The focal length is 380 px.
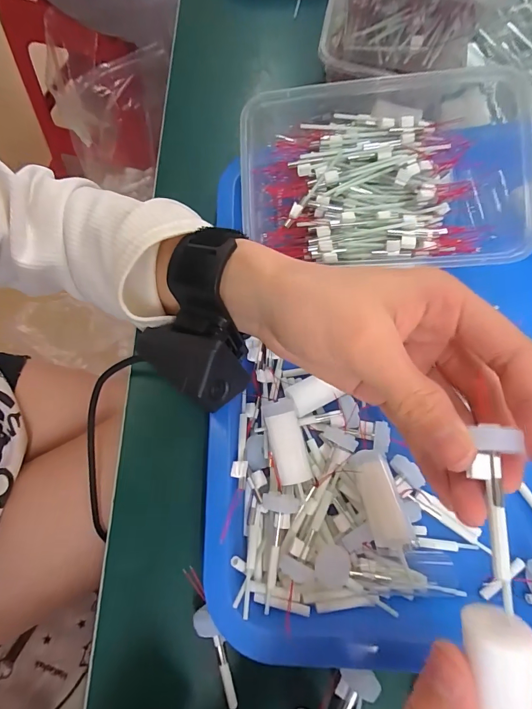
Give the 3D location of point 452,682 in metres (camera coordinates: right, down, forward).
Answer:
(0.058, 0.102, 0.126)

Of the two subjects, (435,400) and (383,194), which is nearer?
(435,400)

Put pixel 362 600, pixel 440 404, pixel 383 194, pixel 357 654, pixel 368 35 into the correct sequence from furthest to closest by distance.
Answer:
pixel 368 35
pixel 383 194
pixel 362 600
pixel 357 654
pixel 440 404

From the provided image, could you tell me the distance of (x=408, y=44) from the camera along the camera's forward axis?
28.5cm

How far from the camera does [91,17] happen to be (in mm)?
689

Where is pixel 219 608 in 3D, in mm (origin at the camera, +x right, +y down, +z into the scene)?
(-25, 130, 200)

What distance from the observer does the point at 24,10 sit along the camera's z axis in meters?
0.707

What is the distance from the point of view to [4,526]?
320 millimetres

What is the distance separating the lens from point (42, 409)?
0.400 m

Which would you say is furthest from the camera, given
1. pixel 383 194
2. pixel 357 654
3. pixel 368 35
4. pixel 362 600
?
pixel 368 35

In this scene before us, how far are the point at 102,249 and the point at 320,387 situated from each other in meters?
0.159

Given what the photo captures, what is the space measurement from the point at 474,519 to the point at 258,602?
0.134 meters

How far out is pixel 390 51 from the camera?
0.292 meters

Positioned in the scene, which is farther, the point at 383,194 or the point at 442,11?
the point at 442,11

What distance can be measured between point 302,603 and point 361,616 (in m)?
0.031

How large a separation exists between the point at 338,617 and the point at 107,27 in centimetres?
100.2

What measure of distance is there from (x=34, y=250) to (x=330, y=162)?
0.202 meters

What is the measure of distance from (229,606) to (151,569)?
5.7 centimetres

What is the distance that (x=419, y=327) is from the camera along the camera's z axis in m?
0.160

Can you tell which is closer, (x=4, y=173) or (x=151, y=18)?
(x=4, y=173)

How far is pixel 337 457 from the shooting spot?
0.746ft

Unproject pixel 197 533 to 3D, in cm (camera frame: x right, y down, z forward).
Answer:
(-4.4, 11.0, 23.8)

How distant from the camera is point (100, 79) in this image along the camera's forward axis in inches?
25.47
